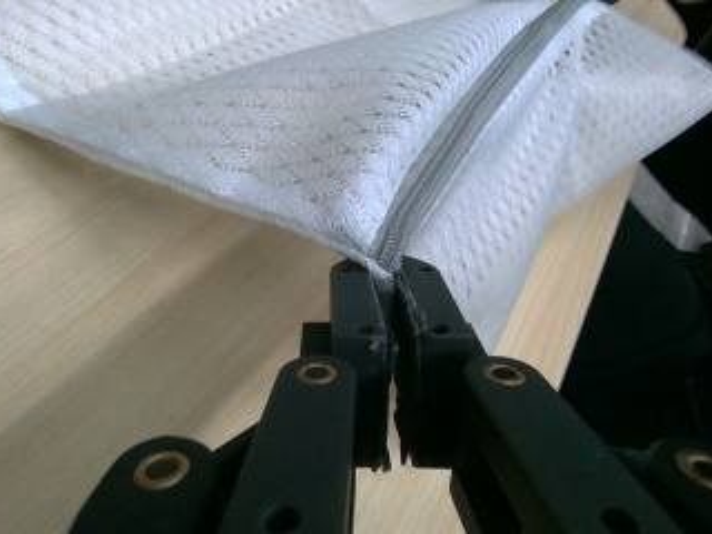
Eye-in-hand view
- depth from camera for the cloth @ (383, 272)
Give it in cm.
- It's 11 centimetres away.
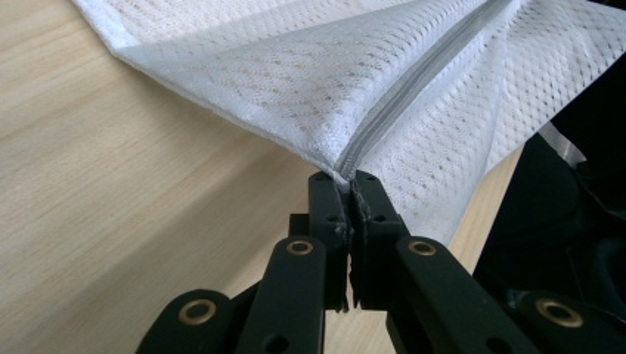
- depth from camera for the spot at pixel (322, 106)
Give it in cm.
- It's 12 centimetres away.
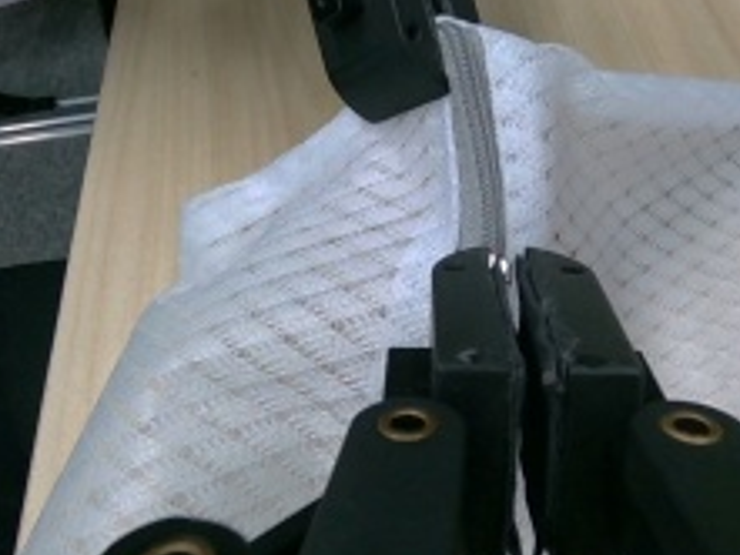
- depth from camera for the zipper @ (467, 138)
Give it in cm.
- It's 13 centimetres away.
